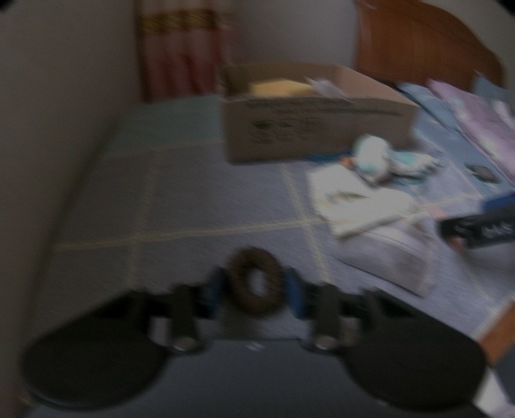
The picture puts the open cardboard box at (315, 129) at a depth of 24.2 cm.
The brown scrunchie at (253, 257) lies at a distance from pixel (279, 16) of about 115.3 cm.
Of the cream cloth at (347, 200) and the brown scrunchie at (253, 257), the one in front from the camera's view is the brown scrunchie.
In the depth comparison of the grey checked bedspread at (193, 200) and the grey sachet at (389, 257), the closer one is the grey sachet.
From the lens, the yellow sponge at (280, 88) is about 30.8 cm away.
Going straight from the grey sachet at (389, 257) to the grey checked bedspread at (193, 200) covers 17.7 cm.
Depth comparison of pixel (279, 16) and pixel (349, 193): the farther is pixel (279, 16).
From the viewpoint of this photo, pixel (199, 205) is 21.6 cm away.
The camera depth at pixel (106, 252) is 17.8 cm.
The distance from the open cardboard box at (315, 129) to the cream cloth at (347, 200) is 9.3 cm.
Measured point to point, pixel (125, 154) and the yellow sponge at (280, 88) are 23.6 cm apart.
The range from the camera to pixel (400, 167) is 24.4 cm.
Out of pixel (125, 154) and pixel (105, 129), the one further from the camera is pixel (105, 129).
